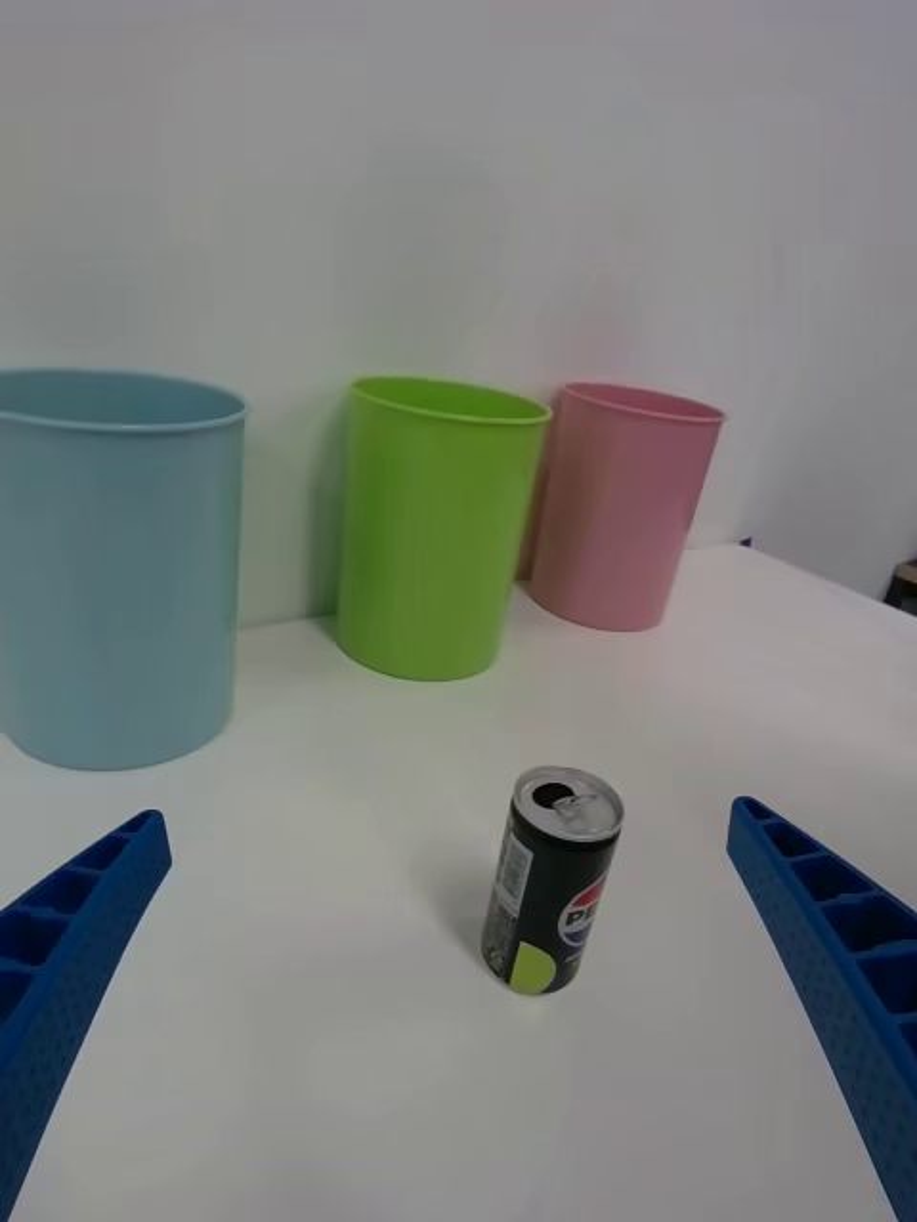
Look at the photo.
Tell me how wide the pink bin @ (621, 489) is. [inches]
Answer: 5.8 in
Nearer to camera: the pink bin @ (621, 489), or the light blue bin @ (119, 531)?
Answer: I'd say the light blue bin.
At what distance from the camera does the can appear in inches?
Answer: About 13.0 in.
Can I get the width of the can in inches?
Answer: 1.9 in wide.
